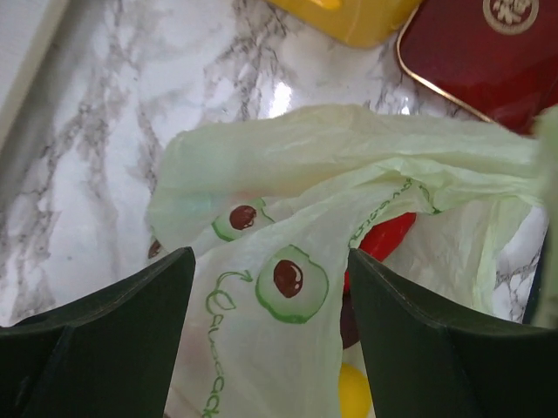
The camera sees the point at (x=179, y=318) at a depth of 5.2 inches.
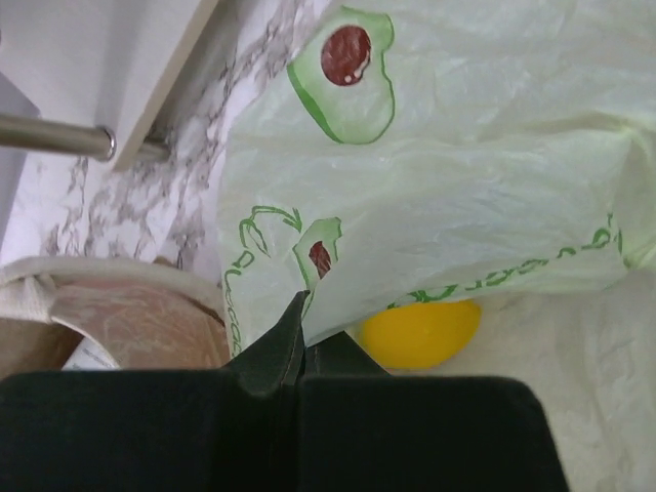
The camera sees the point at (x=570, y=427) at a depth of 12.2 inches.
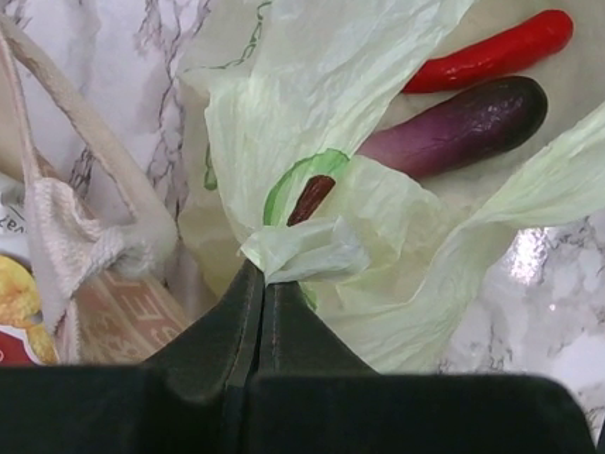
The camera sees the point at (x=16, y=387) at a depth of 1.3 inches.
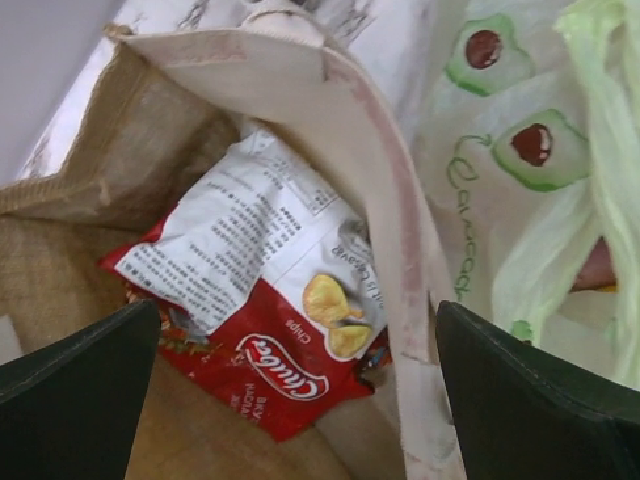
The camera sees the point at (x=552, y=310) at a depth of 8.7 inches.
